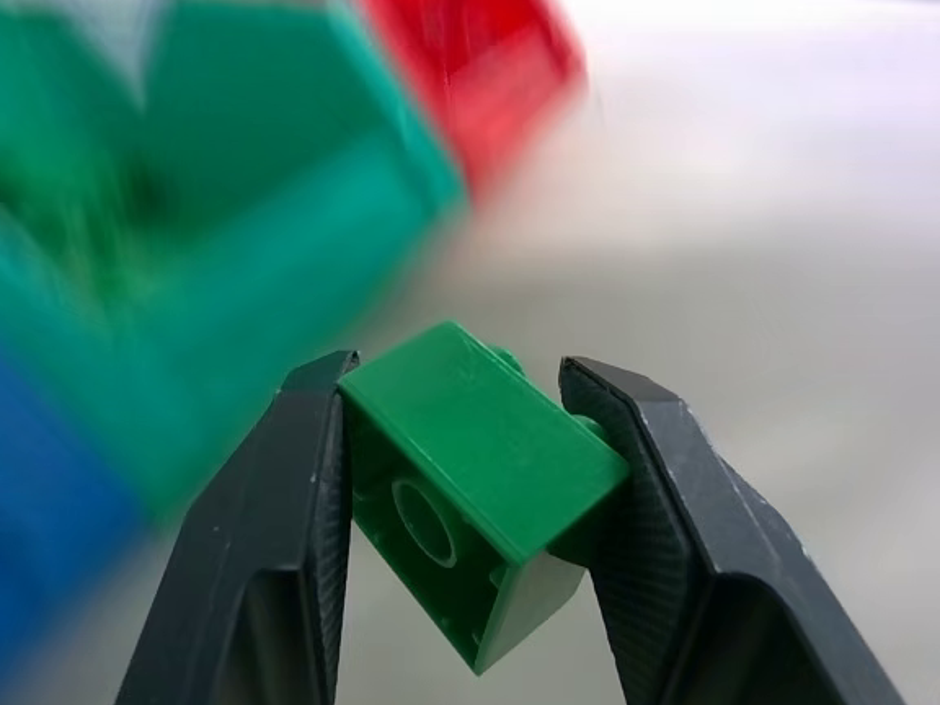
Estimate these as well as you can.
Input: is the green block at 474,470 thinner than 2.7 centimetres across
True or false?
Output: false
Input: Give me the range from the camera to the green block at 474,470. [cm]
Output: 7.4
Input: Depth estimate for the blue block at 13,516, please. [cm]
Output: 9.3
